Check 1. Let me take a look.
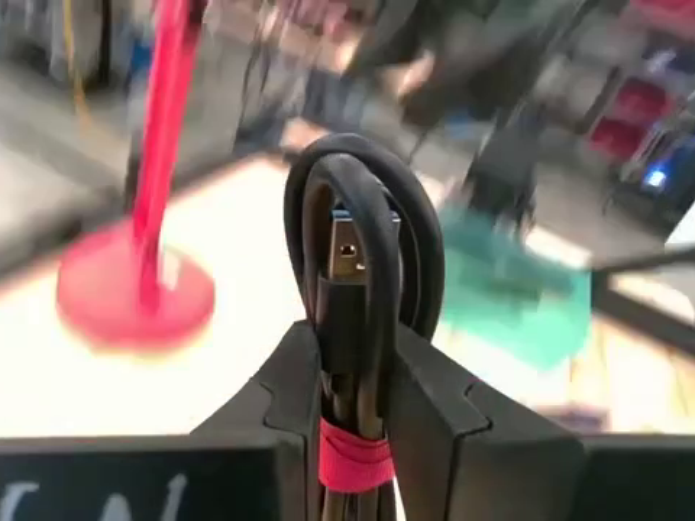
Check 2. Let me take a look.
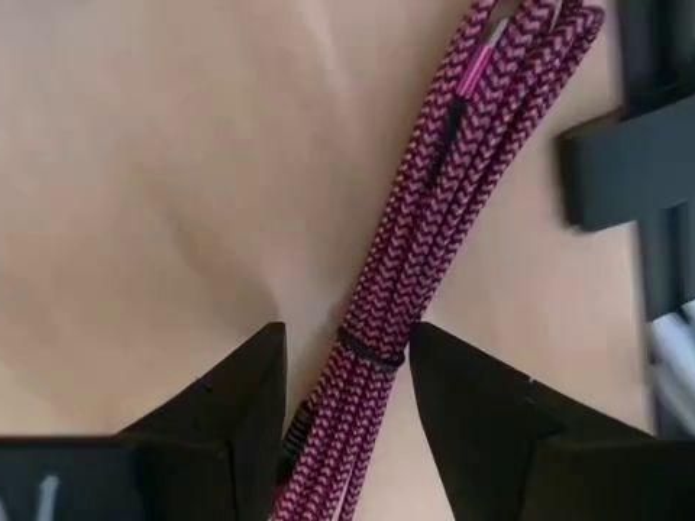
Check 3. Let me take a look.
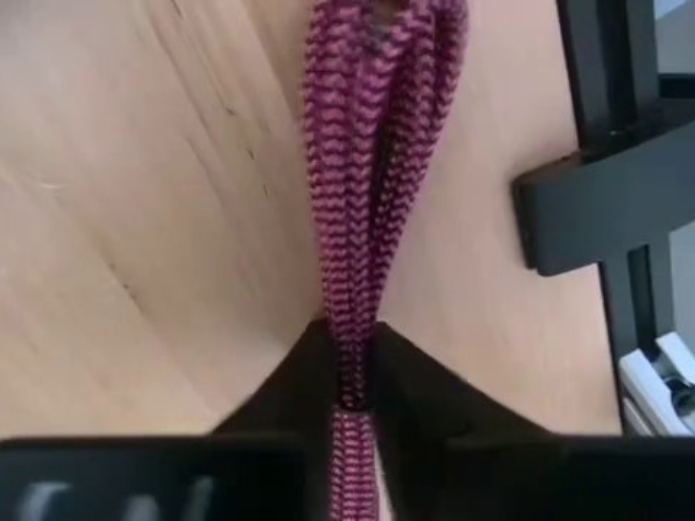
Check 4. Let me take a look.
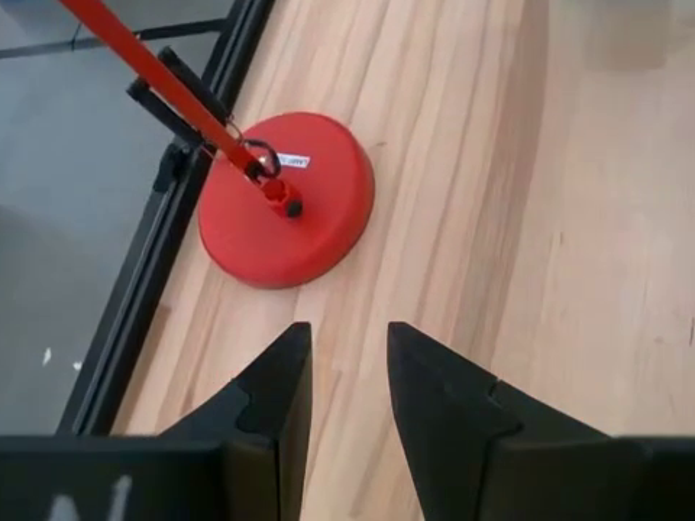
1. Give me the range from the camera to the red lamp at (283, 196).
The depth is 328 mm.
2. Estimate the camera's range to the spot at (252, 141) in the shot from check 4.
The camera is 341 mm from the spot at (252, 141) in the shot from check 4.
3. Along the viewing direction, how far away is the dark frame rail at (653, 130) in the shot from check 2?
Close to 121 mm.
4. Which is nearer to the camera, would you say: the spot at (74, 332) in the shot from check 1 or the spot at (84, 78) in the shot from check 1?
The spot at (74, 332) in the shot from check 1 is closer.
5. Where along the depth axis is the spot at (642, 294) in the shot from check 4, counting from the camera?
It's 272 mm away.
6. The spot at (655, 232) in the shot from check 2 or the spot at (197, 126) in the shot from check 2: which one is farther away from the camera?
It's the spot at (655, 232) in the shot from check 2.
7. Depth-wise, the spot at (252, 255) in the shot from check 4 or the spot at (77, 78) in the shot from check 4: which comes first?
The spot at (252, 255) in the shot from check 4, I think.
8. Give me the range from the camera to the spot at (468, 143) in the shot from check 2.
Close to 105 mm.
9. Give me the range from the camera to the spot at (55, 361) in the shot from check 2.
Roughly 103 mm from the viewpoint.
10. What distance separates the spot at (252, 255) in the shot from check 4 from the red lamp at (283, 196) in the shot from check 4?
My estimate is 51 mm.
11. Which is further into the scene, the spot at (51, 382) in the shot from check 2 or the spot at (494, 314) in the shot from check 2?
My answer is the spot at (494, 314) in the shot from check 2.
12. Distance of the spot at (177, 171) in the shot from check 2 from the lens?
About 96 mm from the camera.
